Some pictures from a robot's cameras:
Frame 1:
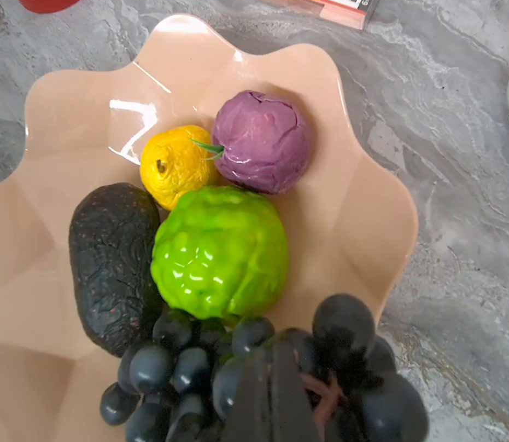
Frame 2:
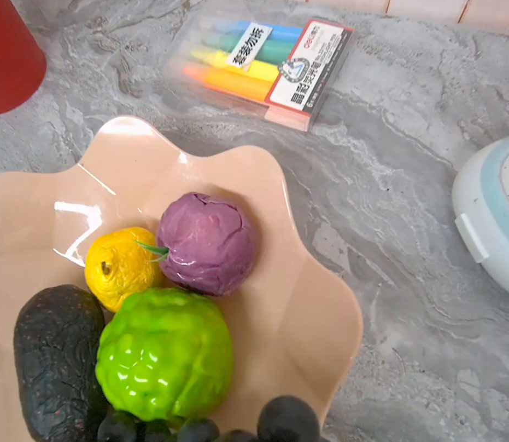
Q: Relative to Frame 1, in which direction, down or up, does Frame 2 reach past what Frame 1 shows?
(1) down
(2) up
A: 2
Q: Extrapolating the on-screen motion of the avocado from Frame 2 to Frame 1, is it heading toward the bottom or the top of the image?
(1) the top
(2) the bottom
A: 1
